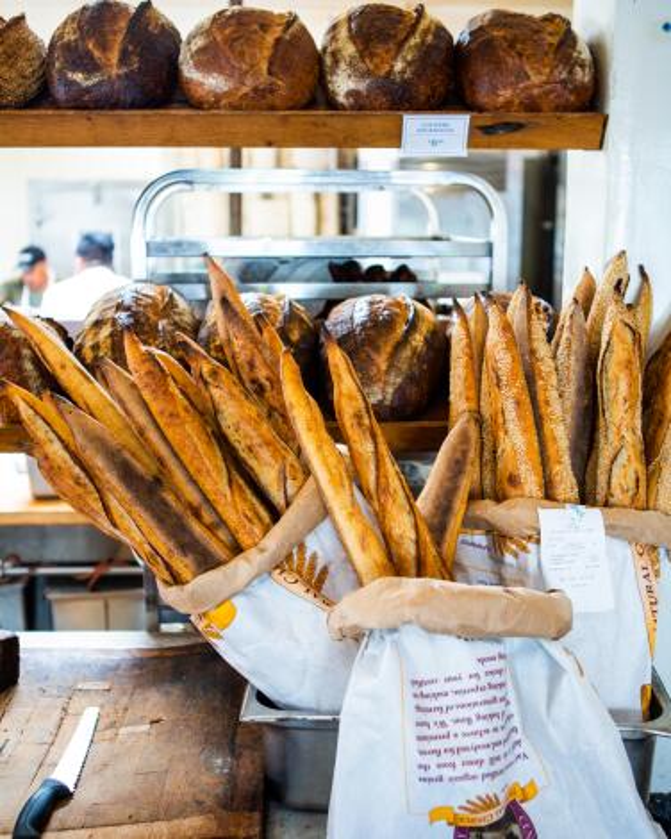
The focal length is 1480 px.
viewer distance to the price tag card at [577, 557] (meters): 2.0
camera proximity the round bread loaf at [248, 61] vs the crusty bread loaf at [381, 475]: crusty bread loaf
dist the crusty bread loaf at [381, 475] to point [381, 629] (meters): 0.2
